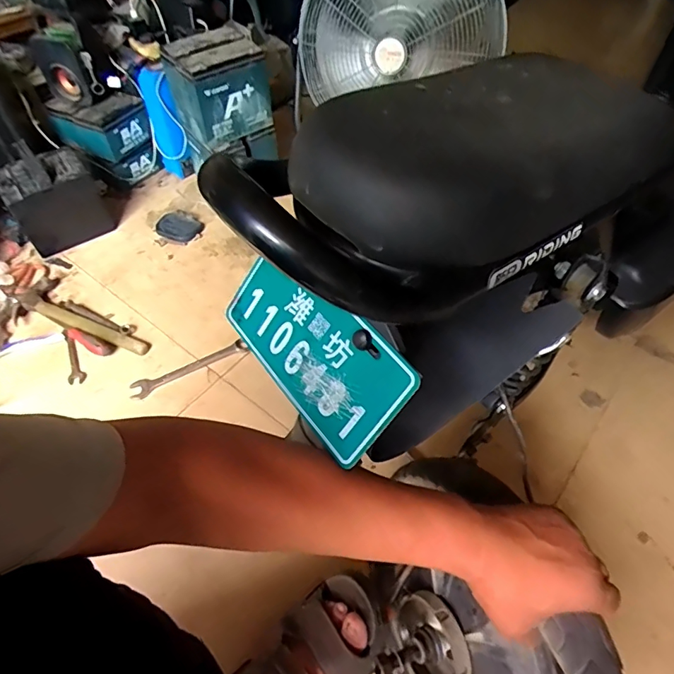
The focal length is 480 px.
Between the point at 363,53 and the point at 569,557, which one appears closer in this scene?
the point at 569,557

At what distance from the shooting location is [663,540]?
74.5cm

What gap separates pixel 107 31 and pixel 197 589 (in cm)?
132.8

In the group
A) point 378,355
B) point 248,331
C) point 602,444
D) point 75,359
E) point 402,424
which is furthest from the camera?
point 75,359

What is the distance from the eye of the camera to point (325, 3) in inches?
47.48

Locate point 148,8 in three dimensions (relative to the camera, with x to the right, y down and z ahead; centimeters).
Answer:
(-50.0, -86.9, 126.0)

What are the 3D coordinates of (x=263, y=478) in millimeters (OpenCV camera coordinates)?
(-48, 93, 312)

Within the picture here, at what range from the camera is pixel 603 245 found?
42.3 centimetres

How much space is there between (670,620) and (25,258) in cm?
140.8

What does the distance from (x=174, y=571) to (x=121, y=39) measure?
1.305 metres

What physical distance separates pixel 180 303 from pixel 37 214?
40.0 cm

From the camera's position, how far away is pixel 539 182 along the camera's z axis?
0.276 metres

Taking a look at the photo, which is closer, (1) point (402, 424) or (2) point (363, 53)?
(1) point (402, 424)

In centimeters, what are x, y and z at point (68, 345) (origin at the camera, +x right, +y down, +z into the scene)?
(-54.2, 1.6, 96.0)

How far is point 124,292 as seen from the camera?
1057 millimetres

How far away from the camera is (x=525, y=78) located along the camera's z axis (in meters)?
0.365

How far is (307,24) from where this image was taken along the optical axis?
122.4cm

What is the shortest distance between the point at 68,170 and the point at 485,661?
1.156 metres

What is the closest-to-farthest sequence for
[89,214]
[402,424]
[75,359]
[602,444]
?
1. [402,424]
2. [602,444]
3. [75,359]
4. [89,214]

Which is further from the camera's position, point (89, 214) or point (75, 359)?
point (89, 214)

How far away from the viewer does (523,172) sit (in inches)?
10.90

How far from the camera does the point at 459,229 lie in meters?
0.268

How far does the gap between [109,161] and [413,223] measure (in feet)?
3.963
